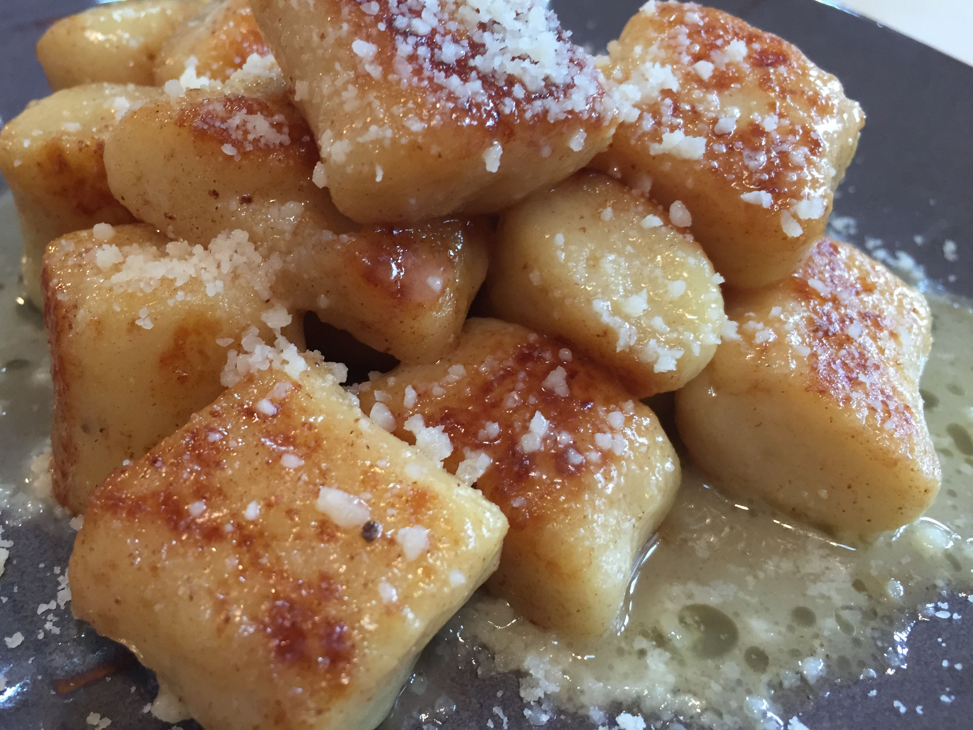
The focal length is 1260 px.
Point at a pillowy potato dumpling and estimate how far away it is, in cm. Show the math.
Position in the image: (293, 218)
Edge pixels: (128, 117), (462, 319)
Span in the image = sqrt((462 - 128)^2 + (319 - 117)^2) = 390 px
Real span ≈ 3.0 cm
Depth = focal length * real span / span in the image = 1260 * 3.0 / 390 = 9.7 cm
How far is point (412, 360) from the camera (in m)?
0.100
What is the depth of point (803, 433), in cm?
10.2
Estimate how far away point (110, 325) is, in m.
0.095
